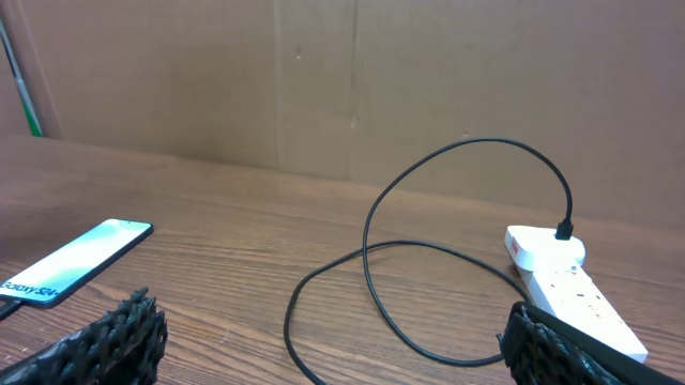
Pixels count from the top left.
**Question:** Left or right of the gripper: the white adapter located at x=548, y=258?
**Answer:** For the white adapter located at x=548, y=258, it's right.

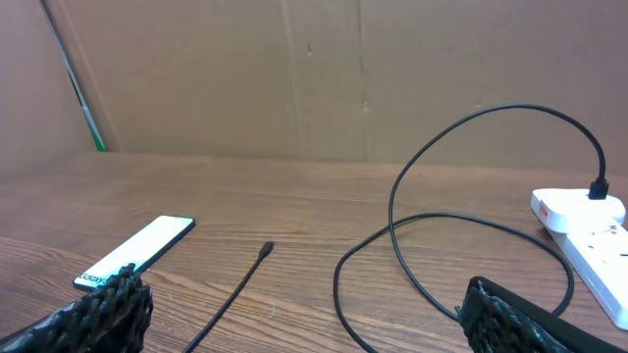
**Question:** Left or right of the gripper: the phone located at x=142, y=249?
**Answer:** For the phone located at x=142, y=249, it's left.

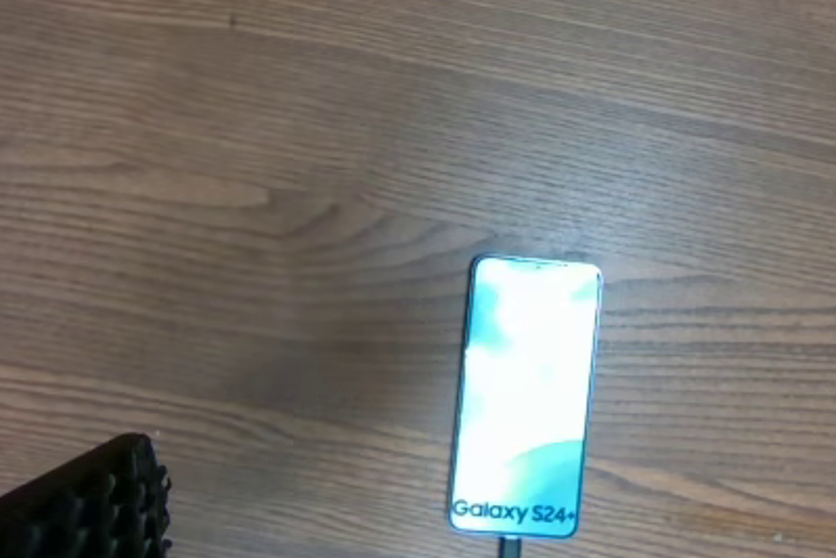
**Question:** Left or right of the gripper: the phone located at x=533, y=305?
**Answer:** For the phone located at x=533, y=305, it's right.

